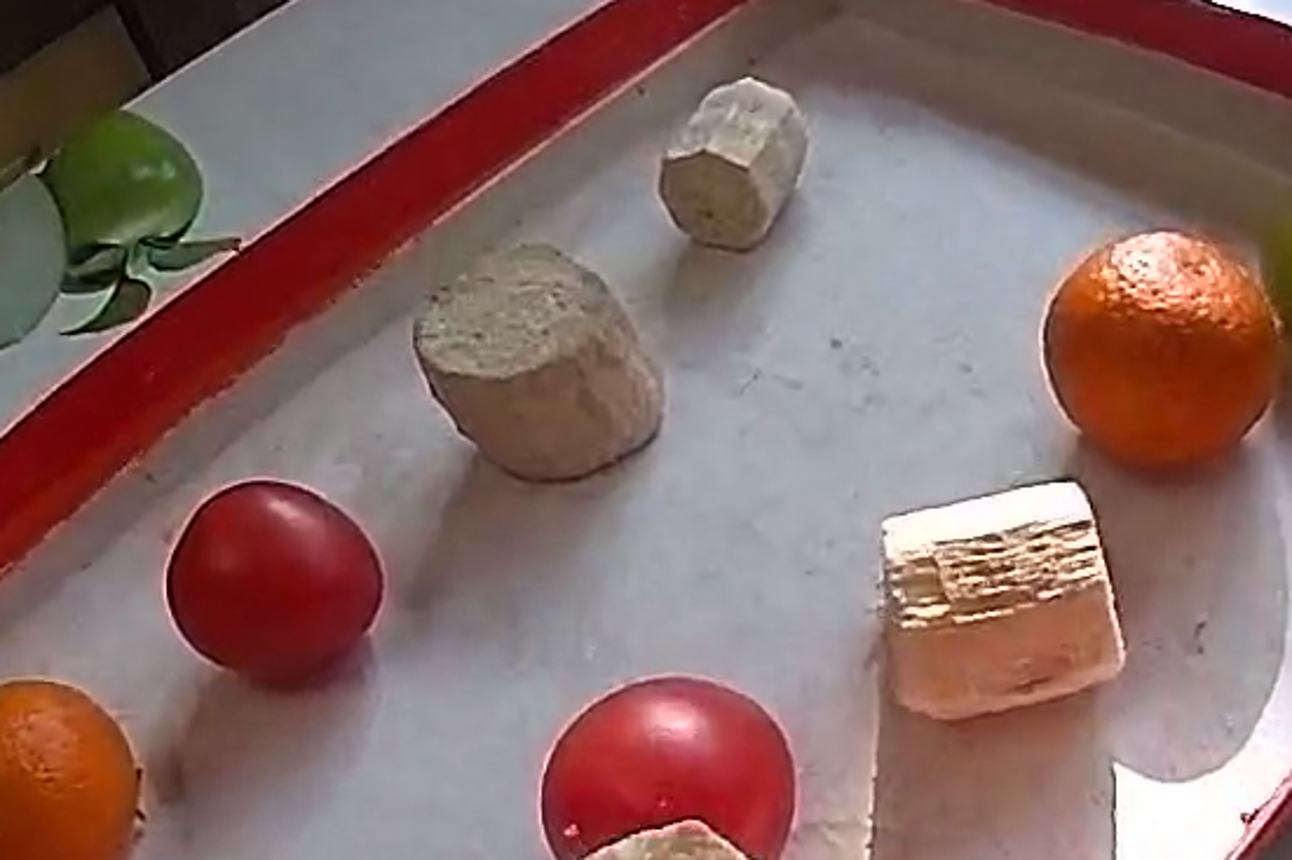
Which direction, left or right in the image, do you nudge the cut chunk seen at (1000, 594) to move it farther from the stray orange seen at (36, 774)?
Right

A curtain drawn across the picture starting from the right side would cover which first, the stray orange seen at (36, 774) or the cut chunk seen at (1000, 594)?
The cut chunk

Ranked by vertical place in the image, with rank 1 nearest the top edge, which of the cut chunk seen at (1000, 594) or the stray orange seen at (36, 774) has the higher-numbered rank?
The stray orange

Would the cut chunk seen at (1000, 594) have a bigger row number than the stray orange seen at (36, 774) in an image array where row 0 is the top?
No

